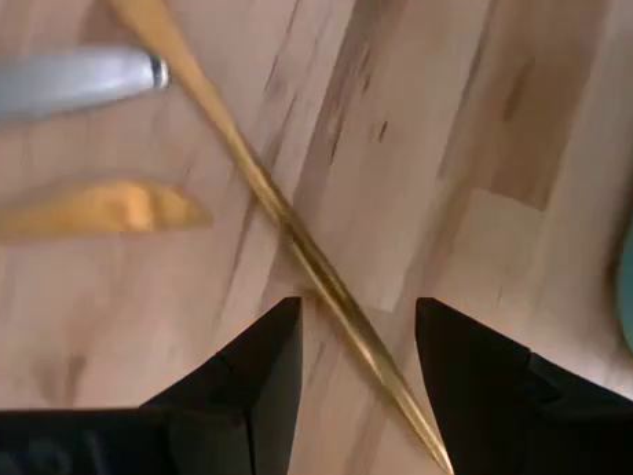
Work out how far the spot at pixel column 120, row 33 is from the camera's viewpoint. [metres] That's 0.132 m.
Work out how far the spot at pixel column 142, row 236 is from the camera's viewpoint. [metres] That's 0.136 m.
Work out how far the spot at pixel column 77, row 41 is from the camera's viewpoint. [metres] That's 0.131 m.
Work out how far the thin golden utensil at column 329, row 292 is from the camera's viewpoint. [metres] That's 0.147 m.
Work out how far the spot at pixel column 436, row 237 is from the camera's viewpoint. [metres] That's 0.153 m.
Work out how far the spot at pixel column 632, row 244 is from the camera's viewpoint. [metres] That's 0.157 m.
